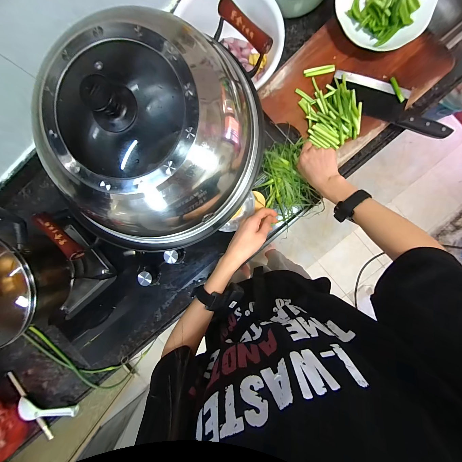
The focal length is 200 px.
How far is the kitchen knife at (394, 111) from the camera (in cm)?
47.3
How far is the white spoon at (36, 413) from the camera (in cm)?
58.7
